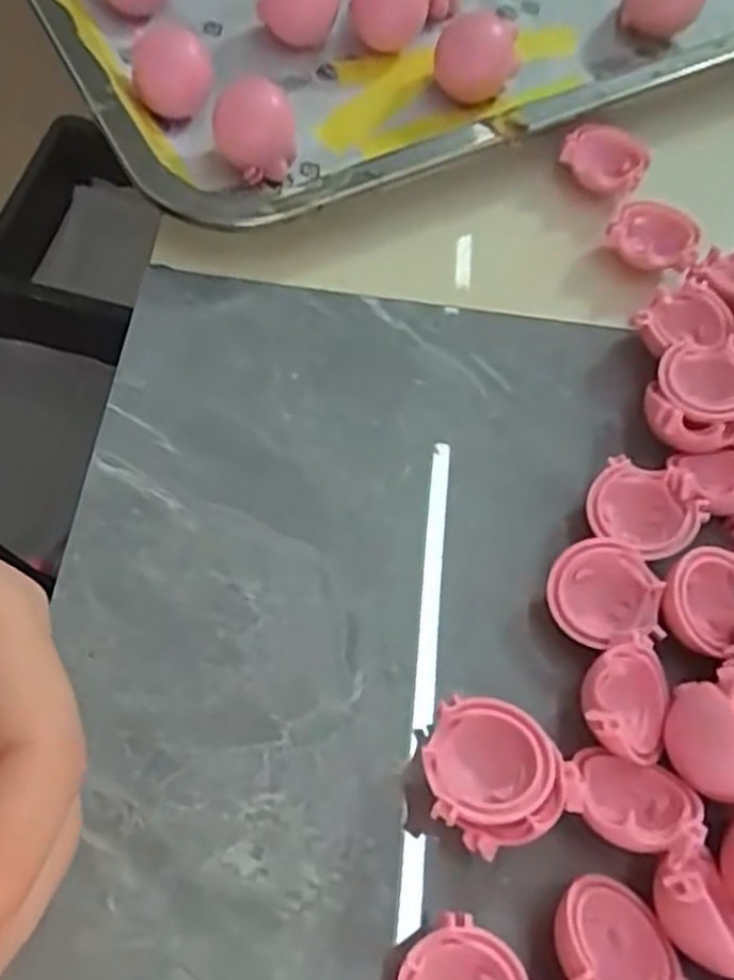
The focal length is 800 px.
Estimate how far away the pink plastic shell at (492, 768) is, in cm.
19.3
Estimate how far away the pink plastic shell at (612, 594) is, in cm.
21.5
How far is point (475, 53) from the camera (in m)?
0.302
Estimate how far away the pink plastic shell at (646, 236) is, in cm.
27.6
